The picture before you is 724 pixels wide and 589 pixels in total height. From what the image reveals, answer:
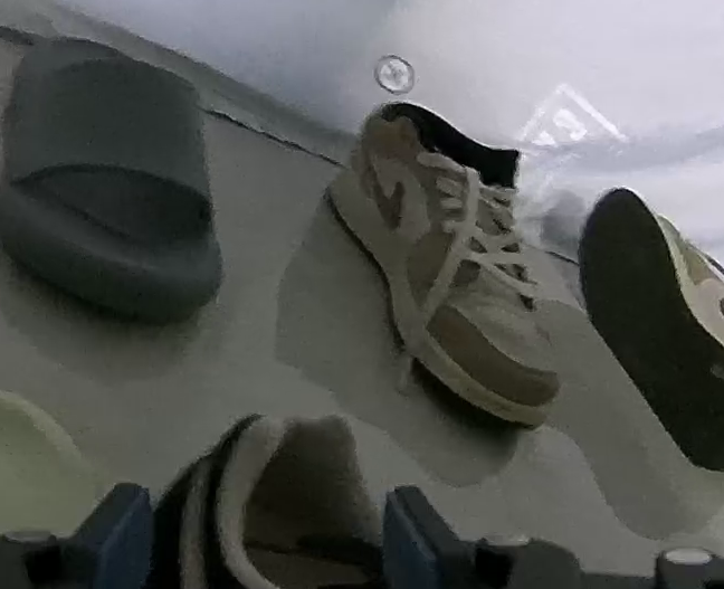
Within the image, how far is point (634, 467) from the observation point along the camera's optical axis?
0.500 meters

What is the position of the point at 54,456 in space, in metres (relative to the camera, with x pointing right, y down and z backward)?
(-0.102, 0.054, -0.260)

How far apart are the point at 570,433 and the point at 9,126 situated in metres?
0.384

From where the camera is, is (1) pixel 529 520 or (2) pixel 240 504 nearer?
(2) pixel 240 504

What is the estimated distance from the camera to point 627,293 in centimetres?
60.5

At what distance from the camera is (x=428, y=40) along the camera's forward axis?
1.977 ft

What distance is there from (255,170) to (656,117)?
341 millimetres

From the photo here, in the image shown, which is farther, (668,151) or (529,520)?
(668,151)

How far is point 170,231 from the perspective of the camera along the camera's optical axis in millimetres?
388

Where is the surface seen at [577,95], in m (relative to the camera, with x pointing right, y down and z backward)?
(0.174, -0.158, -0.640)

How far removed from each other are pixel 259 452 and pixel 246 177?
0.342 m

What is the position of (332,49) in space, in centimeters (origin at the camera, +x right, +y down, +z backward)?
(-2.0, -18.1, -59.8)

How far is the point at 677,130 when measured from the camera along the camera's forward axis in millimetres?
665

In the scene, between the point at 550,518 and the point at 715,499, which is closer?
the point at 550,518

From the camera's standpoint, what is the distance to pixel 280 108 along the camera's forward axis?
0.621 m

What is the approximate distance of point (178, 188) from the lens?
0.389 meters

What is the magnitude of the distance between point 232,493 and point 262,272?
0.850ft

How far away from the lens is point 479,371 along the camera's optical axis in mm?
433

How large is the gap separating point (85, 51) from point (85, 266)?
15.0 centimetres

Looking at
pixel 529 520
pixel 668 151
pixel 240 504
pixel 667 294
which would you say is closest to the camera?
pixel 240 504

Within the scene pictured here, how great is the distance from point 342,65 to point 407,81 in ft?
0.169

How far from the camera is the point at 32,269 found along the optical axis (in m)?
0.357

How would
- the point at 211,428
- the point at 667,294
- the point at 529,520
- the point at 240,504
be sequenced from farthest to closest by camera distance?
the point at 667,294 → the point at 529,520 → the point at 211,428 → the point at 240,504
